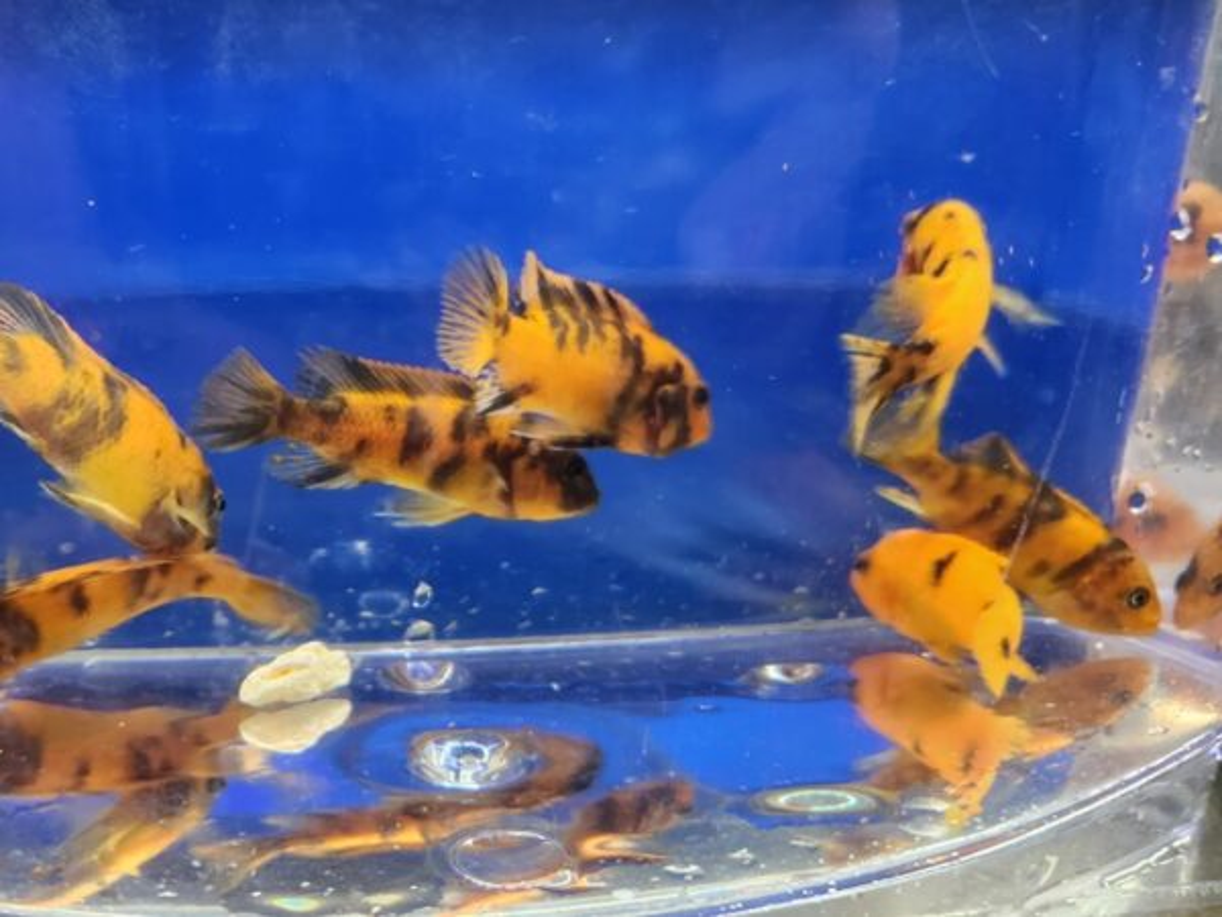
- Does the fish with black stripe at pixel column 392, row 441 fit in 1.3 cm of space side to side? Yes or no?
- No
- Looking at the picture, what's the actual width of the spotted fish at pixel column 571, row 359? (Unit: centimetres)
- 3.1 cm
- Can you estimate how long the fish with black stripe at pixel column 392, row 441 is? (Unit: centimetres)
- 7.8 cm
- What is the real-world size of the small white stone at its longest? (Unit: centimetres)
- 2.5 cm
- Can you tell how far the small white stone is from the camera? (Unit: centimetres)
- 45.2 cm
